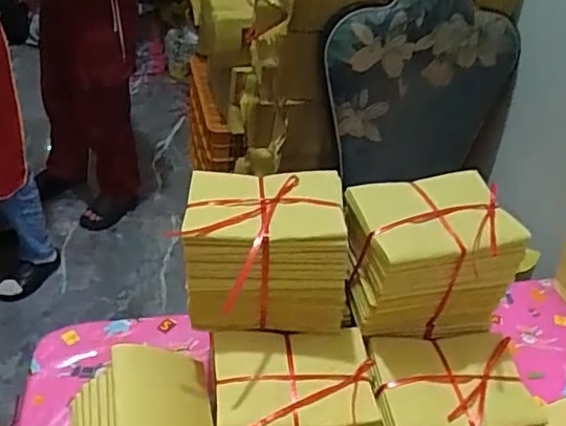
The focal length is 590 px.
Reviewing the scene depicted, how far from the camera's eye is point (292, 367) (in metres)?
0.604

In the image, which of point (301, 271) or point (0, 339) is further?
point (0, 339)

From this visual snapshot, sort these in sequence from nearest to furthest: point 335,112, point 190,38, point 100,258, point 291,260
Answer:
point 291,260, point 335,112, point 100,258, point 190,38

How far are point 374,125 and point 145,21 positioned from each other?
1.611 metres

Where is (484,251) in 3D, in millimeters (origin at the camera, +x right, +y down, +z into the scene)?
(200, 38, 587)

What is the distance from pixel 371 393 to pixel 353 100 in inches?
30.54

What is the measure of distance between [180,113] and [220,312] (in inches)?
77.23

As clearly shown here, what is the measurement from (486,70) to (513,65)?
0.079 meters

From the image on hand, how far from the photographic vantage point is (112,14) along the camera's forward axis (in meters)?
1.676

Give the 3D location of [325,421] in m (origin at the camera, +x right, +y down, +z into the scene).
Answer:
(0.042, 0.207, 0.587)

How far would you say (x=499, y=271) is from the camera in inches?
24.18

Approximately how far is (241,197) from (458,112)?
0.829m

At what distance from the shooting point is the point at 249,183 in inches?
24.56

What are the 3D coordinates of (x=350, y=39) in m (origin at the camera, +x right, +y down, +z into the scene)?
(0.134, -0.344, 1.169)

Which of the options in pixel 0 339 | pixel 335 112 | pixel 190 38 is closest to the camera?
pixel 335 112

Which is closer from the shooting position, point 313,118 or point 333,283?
point 333,283

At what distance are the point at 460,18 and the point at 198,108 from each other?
1099 millimetres

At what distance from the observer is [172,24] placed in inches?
100.13

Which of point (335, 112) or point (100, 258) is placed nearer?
point (335, 112)

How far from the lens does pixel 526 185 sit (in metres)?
2.149

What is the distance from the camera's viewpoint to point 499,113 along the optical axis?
4.298ft

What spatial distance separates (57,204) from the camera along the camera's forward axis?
2088 millimetres

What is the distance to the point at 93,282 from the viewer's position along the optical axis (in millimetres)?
1844
